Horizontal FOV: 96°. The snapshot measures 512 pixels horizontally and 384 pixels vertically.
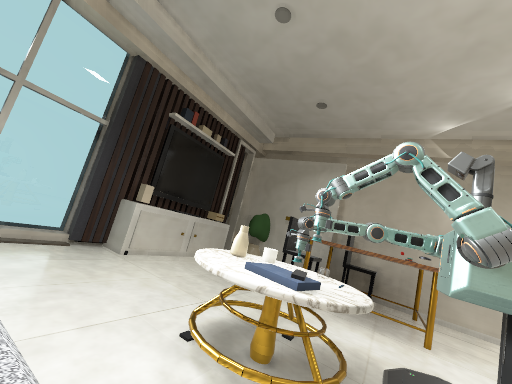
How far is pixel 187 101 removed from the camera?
3624 millimetres

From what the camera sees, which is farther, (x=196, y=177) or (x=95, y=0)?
(x=196, y=177)

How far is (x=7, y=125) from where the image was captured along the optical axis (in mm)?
2157

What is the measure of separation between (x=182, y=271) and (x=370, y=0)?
3.235 metres

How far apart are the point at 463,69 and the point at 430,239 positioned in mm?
2451

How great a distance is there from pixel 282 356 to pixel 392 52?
296.5 centimetres

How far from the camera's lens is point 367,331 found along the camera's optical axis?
2.226 metres

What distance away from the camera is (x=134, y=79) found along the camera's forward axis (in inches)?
115.01

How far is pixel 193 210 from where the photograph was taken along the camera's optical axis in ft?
13.249

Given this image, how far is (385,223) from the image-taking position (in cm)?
405.1

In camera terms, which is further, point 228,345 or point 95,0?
point 95,0

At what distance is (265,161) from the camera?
535.4cm

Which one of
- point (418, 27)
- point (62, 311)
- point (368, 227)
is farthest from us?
point (418, 27)

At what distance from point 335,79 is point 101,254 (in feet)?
11.533

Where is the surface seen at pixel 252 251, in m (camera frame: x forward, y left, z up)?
(4.659, 0.071, -1.199)

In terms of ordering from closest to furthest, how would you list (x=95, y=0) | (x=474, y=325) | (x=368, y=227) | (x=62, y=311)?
(x=368, y=227) < (x=62, y=311) < (x=95, y=0) < (x=474, y=325)

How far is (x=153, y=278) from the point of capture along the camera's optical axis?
2.160 metres

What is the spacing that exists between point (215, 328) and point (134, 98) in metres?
2.826

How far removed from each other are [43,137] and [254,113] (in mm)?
3102

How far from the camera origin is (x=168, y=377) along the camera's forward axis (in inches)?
37.82

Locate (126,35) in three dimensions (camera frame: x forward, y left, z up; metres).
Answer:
(2.655, 1.487, 1.797)

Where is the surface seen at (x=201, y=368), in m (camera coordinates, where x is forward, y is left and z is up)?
(1.070, 0.252, -0.817)

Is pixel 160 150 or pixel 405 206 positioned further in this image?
pixel 405 206
